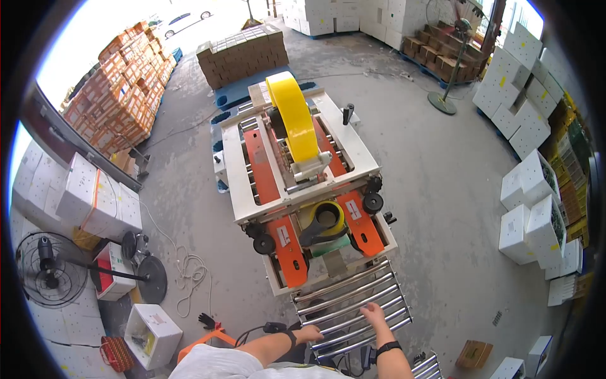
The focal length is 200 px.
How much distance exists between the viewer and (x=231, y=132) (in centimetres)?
77.9

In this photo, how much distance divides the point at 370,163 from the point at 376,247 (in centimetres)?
29.8

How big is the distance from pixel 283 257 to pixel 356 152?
1.510ft

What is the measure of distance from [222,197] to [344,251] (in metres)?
0.993

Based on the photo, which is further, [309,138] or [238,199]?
[238,199]

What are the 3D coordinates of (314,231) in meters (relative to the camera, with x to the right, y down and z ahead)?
(0.025, 0.090, 0.575)

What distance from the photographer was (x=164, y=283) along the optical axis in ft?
4.028

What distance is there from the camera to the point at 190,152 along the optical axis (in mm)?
1693

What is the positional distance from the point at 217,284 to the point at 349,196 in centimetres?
114.0

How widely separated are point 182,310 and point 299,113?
1.642 meters

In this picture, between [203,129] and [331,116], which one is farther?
[203,129]

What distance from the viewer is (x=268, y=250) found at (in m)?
0.662

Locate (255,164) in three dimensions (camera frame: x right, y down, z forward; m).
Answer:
(-0.223, -0.166, 0.835)

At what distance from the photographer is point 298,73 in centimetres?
208.7

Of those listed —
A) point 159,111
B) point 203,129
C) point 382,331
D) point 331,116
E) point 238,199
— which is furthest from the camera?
point 159,111

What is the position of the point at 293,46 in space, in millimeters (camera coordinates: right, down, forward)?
(-211, -2644, 2546)

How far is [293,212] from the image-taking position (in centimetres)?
66.8

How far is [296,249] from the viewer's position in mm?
673

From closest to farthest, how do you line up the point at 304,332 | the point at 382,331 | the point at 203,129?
the point at 382,331 → the point at 304,332 → the point at 203,129

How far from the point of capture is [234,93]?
1898mm

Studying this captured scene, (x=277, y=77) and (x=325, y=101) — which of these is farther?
(x=325, y=101)

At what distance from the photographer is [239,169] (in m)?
0.677

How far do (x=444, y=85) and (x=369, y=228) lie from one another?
2733 mm
